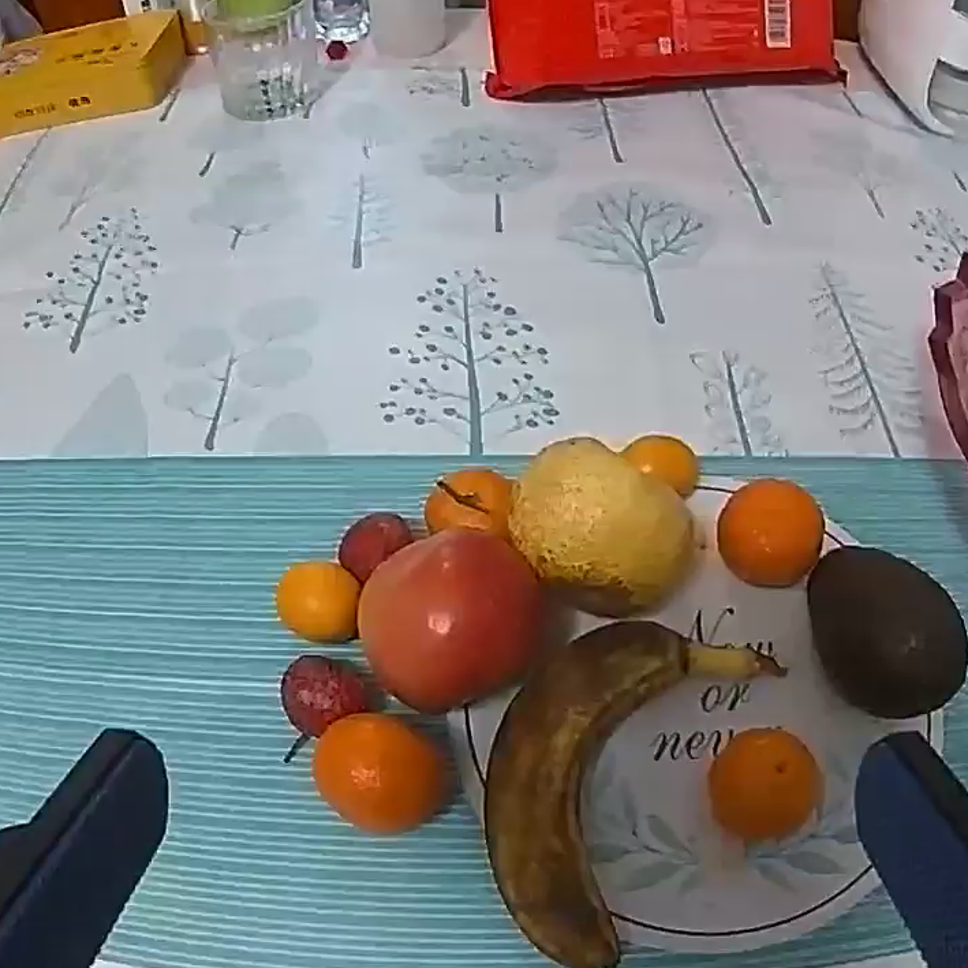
Prompt: With the brown overripe banana as the reference, is the dark avocado to its left or right in the image?
Response: right

Prompt: Does the dark avocado appear to the left or to the right of the red apple in the frame?
Response: right

Prompt: In terms of the image's left and right, which way does the yellow pear go to reach the red apple?
Response: left

Prompt: Is the yellow pear wider than 3.4 cm across? True or false?
Response: true

Prompt: With the dark avocado as the fixed target, is the brown overripe banana moved down or up in the image?
Response: up

Prompt: Is the red apple too wide for fingers limited to a 2.9 cm opening? True or false?
Response: true

Prompt: From what you can see on screen, is the yellow pear up or down from the brown overripe banana?
Response: up

Prompt: To drag the brown overripe banana across to the red apple, does it go up or down in the image?
Response: up

